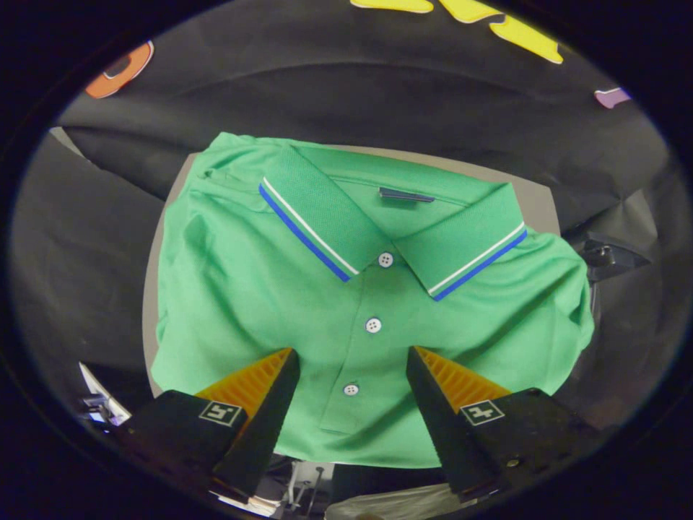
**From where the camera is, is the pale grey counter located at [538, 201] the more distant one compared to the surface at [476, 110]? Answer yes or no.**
no

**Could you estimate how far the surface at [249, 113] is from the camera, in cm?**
41.2 centimetres

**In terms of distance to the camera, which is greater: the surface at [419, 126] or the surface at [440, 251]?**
the surface at [419, 126]

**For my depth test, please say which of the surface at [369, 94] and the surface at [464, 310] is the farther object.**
the surface at [369, 94]

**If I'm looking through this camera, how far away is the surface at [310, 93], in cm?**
36.7 centimetres

